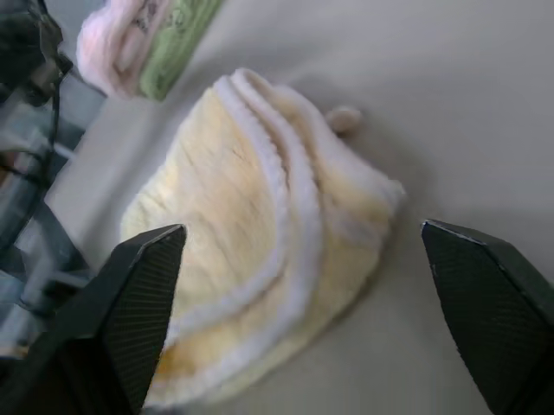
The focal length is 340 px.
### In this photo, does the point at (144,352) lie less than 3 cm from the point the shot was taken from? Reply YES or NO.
NO

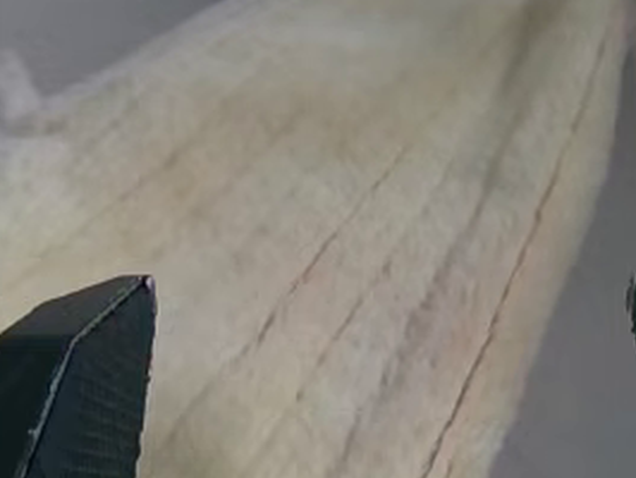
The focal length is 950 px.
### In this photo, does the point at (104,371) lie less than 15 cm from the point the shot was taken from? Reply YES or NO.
YES

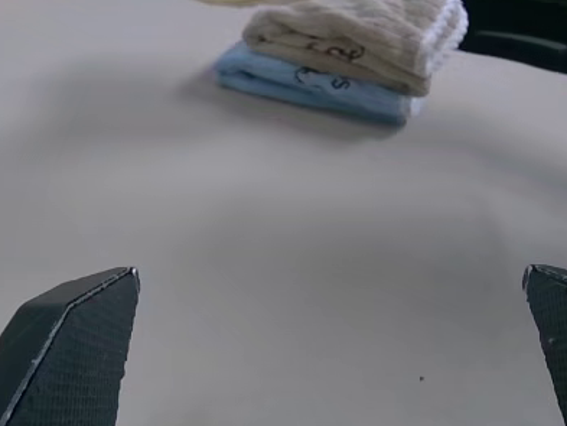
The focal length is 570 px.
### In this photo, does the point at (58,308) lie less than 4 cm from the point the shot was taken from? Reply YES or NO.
NO

